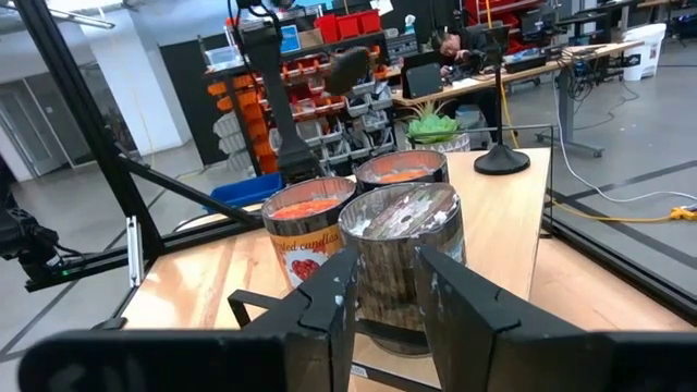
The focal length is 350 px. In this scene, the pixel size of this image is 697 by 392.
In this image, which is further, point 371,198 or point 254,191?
point 254,191

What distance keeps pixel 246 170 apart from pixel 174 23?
3036 mm

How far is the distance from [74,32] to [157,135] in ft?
5.276

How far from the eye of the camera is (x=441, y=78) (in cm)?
232.3

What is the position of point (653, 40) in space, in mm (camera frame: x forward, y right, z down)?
(3803, 3336, -1730)

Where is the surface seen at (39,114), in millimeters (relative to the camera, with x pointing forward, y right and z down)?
(5003, -4494, -1206)

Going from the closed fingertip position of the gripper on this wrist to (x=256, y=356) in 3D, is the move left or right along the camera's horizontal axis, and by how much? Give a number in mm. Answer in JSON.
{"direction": "left", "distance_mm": 20}

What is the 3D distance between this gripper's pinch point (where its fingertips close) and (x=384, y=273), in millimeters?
97

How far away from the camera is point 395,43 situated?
4.370m

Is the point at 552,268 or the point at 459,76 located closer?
the point at 552,268

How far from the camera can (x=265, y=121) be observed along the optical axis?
2648mm

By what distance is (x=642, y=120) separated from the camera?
320.1 centimetres

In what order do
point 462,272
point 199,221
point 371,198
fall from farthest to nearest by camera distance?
point 199,221
point 371,198
point 462,272

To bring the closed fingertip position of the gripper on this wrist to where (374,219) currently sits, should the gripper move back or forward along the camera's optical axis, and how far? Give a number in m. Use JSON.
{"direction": "forward", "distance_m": 0.124}

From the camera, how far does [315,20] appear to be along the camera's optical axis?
7.311 ft

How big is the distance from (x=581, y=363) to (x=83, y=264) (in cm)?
100.1

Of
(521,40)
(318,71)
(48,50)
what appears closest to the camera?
(48,50)

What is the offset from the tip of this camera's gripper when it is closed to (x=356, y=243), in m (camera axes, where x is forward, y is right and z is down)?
(0.095, -0.007, 0.008)

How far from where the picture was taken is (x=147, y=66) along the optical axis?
15.680ft

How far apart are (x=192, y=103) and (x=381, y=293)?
173.30 inches

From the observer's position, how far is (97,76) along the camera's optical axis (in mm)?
4725

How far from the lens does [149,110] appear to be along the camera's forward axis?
4.939 m

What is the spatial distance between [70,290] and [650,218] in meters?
3.861

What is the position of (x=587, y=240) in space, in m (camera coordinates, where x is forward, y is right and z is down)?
(0.491, 0.336, 0.059)

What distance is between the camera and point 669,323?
36.4cm

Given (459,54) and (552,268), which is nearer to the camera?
(552,268)

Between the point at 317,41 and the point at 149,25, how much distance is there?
3618 mm
